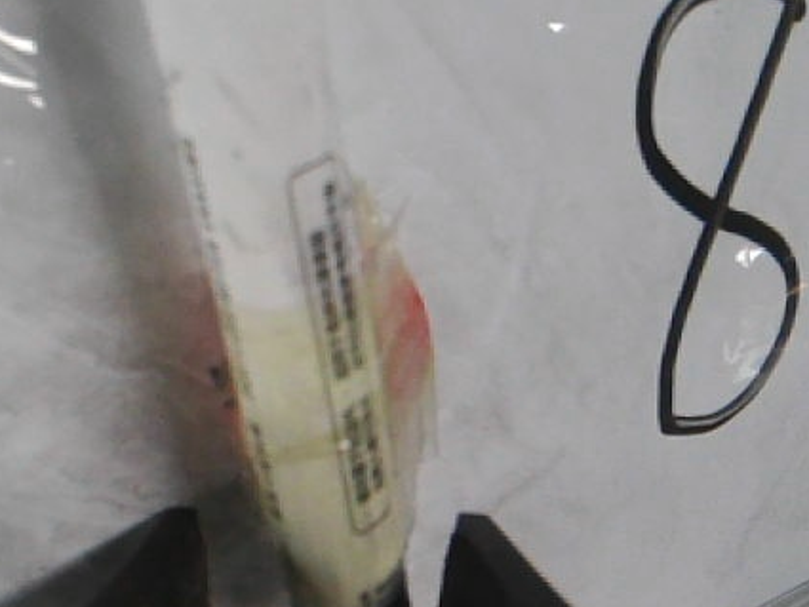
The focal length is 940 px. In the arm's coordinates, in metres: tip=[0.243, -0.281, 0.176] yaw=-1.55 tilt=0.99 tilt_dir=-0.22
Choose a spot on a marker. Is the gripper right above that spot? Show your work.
Marker: at (284, 273)
Spot straight below the gripper: (319, 576)
Gap right in the picture ≈ -0.020 m
Gap up in the picture ≈ 0.015 m
Picture right, in the arm's axes = (cos(yaw), sin(yaw)) = (cos(-1.55), sin(-1.55)) = (0.021, -1.000)
Picture up, in the arm's axes = (-sin(yaw), cos(yaw)) = (1.000, 0.021)
Move = gap right × picture right + gap up × picture up = -0.020 × (0.021, -1.000) + 0.015 × (1.000, 0.021) = (0.015, 0.020) m
Target = tip + move = (0.243, -0.281) + (0.015, 0.020) = (0.258, -0.261) m
Distance to move = √(0.015² + 0.020²) = 0.025 m
Lined up (within 0.02 m)? 0.025 ≥ 0.02, so no
